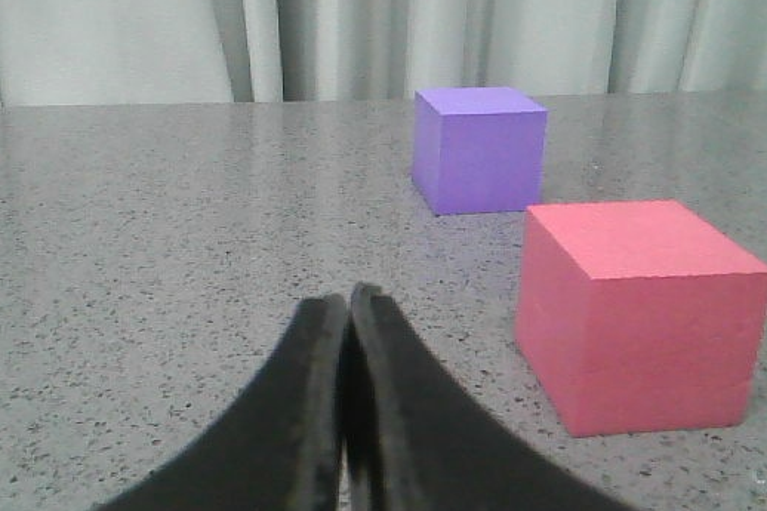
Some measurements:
Q: Turn the photo upside down with a half-turn. Is the pink-red cube near (644, 304) then to the right or left of the purple cube near (480, 135)?
A: Left
Q: To widen the gap between the pink-red cube near (644, 304) and the purple cube near (480, 135) by moving only the pink-red cube near (644, 304), should it be shoved left or right in the image?
A: Right
Q: Would the purple cube near (480, 135) lead if the pink-red cube near (644, 304) and the purple cube near (480, 135) got reeled in toward the camera together?
A: No
